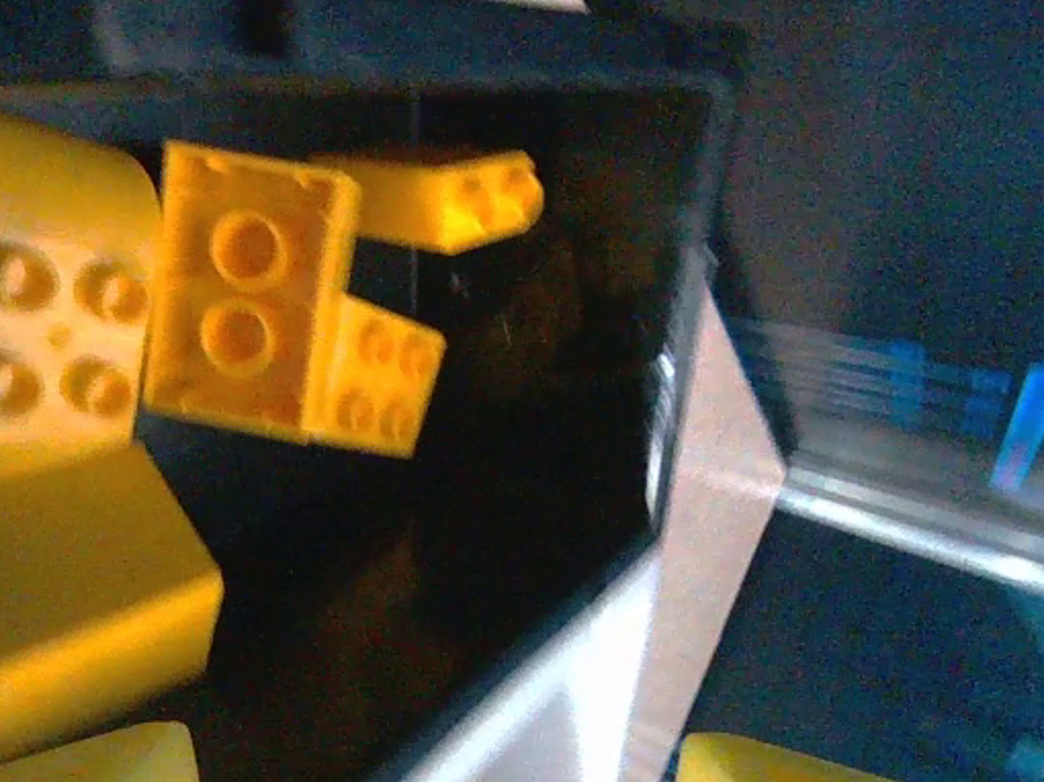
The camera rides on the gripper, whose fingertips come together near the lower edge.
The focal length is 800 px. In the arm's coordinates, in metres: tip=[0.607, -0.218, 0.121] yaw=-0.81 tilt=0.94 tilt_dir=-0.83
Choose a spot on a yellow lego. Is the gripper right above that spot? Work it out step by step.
Yellow lego: at (430, 201)
Where the gripper would land: (137, 595)
Gap right in the picture ≈ 0.080 m
Gap up in the picture ≈ 0.048 m
Picture right, in the arm's axes = (cos(yaw), sin(yaw)) = (cos(-0.81), sin(-0.81)) = (0.689, -0.724)
Picture up, in the arm's axes = (-sin(yaw), cos(yaw)) = (0.724, 0.689)
Move = gap right × picture right + gap up × picture up = 0.080 × (0.689, -0.724) + 0.048 × (0.724, 0.689) = (0.090, -0.025) m
Target = tip + move = (0.607, -0.218) + (0.090, -0.025) = (0.697, -0.243) m
Length of the move = √(0.090² + (-0.025)²) = 0.093 m
Lined up (within 0.02 m)? 0.093 ≥ 0.02, so no
